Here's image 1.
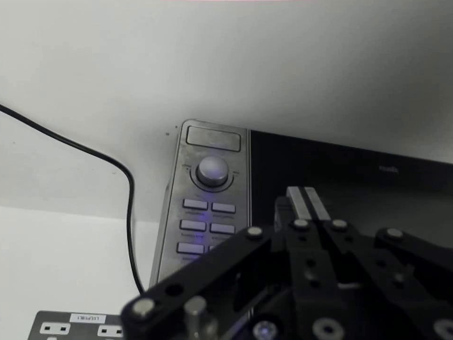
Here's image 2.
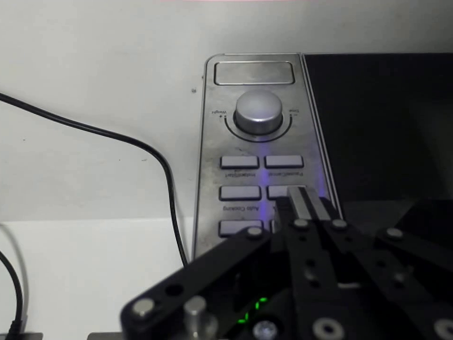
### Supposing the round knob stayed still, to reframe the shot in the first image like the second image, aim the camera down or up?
Down.

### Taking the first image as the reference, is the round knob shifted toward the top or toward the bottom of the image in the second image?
Toward the top.

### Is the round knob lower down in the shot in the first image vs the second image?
Yes.

